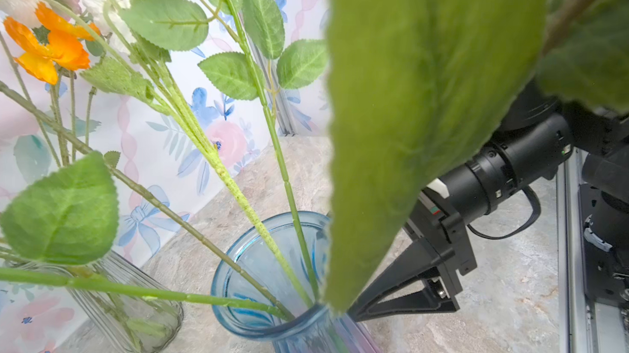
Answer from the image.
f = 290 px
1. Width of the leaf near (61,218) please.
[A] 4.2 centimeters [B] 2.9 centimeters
A
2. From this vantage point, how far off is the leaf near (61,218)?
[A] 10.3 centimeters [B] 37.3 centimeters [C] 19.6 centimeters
A
